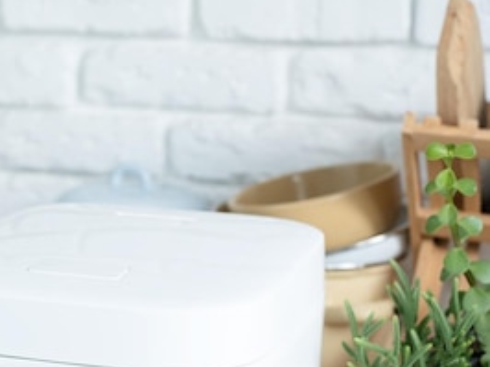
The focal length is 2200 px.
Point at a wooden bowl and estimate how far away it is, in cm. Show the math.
Pixel: (330, 200)
Endpoints: (229, 201), (400, 200)
Apparent size = √((400 - 229)² + (201 - 200)²) = 171 px
True size ≈ 14.0 cm
Distance from the camera = focal length × true size / apparent size = 2200 × 14.0 / 171 = 180.1 cm
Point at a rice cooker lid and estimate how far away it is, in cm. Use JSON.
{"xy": [116, 288], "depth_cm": 138.8}
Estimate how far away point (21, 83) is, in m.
2.026
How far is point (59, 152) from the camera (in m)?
2.029
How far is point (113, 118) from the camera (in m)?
2.000
